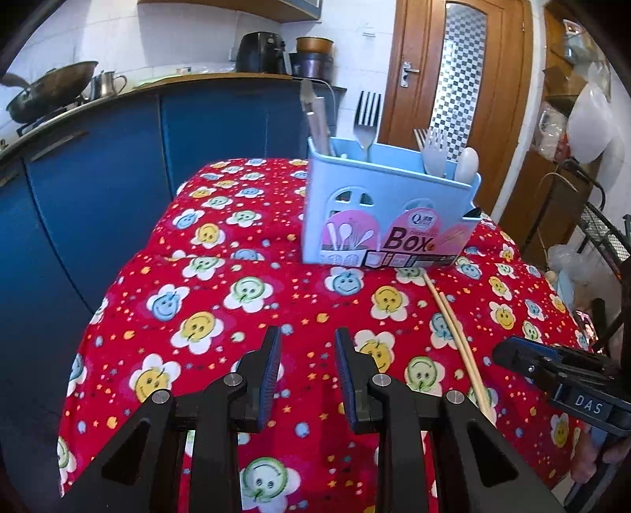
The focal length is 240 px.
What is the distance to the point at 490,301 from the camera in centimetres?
21.2

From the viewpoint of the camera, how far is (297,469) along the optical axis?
0.343 feet

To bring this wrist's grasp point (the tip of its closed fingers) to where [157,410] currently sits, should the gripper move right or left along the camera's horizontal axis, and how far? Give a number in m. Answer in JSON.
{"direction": "left", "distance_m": 0.048}

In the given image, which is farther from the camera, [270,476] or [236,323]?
[236,323]

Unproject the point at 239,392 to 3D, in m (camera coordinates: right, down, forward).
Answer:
(-0.024, 0.041, 0.073)

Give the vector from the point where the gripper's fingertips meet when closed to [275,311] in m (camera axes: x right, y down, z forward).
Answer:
(-0.027, -0.002, 0.059)

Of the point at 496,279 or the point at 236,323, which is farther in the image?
the point at 496,279

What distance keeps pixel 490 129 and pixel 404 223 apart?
1477 mm

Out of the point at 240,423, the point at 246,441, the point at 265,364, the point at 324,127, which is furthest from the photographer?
the point at 324,127

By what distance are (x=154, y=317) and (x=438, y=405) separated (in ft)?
0.666

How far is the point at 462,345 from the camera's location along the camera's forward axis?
169mm

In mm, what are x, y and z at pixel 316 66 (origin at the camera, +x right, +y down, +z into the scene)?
(35, -1171, 1041)

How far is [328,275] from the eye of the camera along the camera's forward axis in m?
0.225

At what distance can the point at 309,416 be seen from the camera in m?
0.131

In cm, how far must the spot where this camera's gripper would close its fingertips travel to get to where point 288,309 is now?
6.4

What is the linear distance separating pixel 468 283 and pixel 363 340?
154 millimetres

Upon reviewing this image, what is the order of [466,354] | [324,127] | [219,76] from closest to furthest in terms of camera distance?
[466,354] → [324,127] → [219,76]

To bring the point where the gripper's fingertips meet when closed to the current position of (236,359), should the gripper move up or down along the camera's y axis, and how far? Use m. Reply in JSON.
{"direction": "down", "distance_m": 0.027}

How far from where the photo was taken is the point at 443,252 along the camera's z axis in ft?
0.786

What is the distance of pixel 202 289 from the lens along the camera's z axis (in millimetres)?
198

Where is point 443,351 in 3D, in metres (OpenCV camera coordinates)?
(0.108, 0.065, 0.169)

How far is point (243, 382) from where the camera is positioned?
0.076 m

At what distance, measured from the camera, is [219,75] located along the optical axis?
0.513 meters

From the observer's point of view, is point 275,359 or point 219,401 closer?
point 219,401

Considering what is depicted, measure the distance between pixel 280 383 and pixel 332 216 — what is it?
134 mm

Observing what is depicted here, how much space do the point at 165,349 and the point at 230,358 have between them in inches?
2.07

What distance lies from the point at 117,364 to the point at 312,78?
4.984 ft
